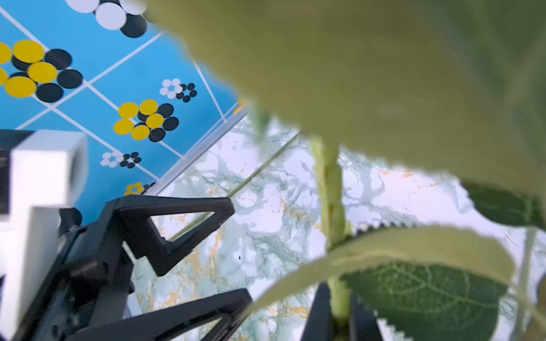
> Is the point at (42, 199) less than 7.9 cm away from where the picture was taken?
no
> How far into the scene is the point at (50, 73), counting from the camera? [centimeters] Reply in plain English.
The distance from the camera to the point at (50, 73) is 45.6 cm.
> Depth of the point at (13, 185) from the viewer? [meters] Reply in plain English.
Looking through the camera, the point at (13, 185) is about 0.159 m away.
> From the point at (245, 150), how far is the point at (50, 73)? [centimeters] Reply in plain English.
A straight line from the point at (245, 150) to the point at (50, 73) would be 27.7 cm long.
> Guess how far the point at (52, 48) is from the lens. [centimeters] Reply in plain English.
The distance between the lens and the point at (52, 48) is 44.0 cm.
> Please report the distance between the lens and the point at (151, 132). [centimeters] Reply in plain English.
The point at (151, 132) has a depth from the camera of 59.3 cm.
